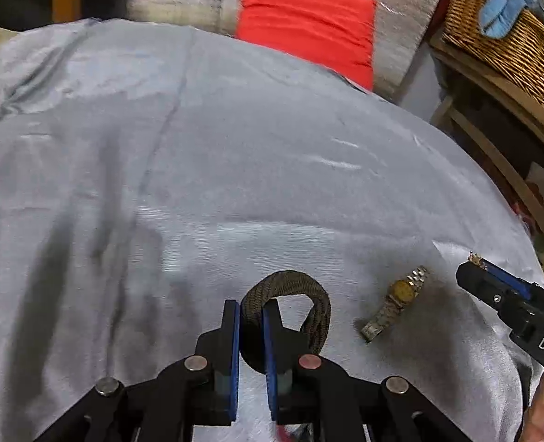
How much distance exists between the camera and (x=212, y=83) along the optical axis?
43.1 centimetres

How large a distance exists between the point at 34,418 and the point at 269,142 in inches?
14.11

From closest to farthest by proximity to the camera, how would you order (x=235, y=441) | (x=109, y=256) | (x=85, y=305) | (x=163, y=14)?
(x=235, y=441), (x=85, y=305), (x=109, y=256), (x=163, y=14)

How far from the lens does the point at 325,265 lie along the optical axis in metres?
0.233

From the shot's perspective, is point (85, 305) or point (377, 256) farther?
point (377, 256)

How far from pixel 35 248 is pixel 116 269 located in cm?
7.3

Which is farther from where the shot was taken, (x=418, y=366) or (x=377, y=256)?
(x=377, y=256)

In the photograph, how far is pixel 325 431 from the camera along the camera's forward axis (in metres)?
0.048

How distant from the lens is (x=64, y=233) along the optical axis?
0.575 feet

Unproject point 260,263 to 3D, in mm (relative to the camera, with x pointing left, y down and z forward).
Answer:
(9, 33, 222)

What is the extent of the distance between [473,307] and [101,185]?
391mm

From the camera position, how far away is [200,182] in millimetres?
267

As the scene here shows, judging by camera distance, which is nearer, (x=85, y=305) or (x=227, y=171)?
(x=85, y=305)

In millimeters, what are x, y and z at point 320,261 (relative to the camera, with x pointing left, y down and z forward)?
(-41, 33, 235)

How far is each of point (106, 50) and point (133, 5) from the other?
526 mm

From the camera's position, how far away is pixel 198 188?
0.260 m

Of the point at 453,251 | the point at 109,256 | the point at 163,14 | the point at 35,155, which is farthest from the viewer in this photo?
the point at 163,14

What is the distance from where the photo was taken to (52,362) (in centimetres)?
11.9

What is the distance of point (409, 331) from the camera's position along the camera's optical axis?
0.207 metres

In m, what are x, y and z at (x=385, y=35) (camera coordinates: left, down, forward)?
(-0.395, -0.625, 0.759)

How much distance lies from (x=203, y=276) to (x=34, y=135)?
10.93 inches

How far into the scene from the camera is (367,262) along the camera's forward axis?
0.247m

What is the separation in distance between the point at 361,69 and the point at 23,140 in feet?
2.565
